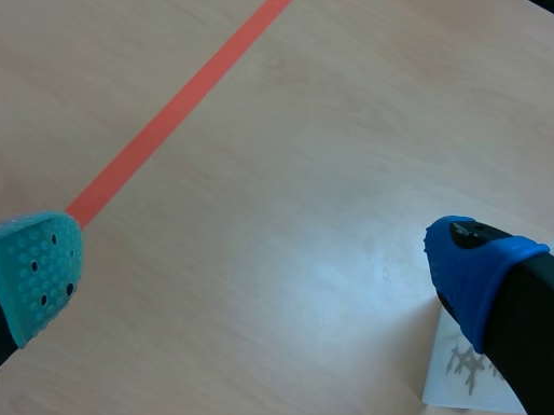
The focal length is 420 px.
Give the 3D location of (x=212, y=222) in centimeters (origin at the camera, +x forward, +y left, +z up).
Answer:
(33.0, 4.9, -1.2)

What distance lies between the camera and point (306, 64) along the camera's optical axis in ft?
1.362

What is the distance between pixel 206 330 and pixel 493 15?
1.611ft

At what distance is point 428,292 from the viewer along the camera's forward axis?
0.335 meters

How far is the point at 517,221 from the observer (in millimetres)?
379

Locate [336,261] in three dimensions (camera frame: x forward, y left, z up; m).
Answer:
(0.334, -0.048, -0.043)

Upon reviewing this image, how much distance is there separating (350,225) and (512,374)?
0.270m

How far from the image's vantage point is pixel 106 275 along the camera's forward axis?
0.299 meters

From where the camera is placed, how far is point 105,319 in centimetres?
28.7

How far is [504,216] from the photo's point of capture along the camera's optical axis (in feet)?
1.244

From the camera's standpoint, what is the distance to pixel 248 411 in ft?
0.909

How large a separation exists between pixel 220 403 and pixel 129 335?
0.250 feet

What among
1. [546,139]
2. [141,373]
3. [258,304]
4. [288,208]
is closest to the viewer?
[141,373]

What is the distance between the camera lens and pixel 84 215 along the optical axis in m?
0.315

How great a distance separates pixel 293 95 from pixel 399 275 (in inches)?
7.45

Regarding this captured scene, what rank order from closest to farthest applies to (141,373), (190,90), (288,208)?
(141,373) < (288,208) < (190,90)

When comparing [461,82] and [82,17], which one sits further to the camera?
[461,82]

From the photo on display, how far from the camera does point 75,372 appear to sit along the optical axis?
0.888ft

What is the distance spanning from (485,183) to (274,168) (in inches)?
7.97

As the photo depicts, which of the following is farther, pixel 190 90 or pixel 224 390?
pixel 190 90

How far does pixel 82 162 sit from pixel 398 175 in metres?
0.264

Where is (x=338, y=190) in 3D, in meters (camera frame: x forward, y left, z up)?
(0.361, -0.053, 0.015)

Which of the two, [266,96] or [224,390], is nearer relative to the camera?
[224,390]
